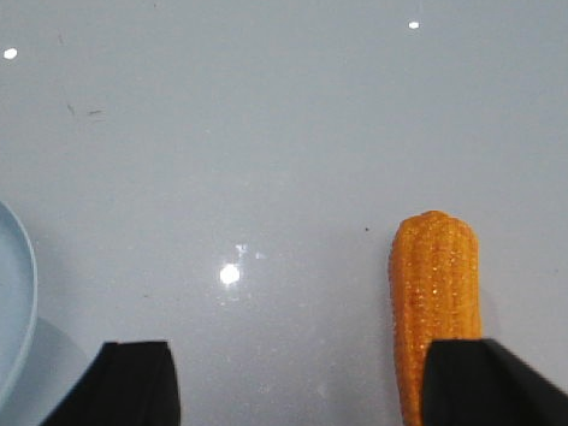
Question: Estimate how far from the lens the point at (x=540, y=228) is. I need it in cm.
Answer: 35.8 centimetres

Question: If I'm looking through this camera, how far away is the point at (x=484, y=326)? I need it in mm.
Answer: 325 millimetres

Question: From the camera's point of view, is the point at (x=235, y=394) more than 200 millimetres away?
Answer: Yep

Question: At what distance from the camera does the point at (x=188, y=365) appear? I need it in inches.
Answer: 13.1 inches

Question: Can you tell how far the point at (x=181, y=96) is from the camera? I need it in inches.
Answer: 18.2 inches

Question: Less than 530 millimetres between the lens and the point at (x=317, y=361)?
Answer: Yep

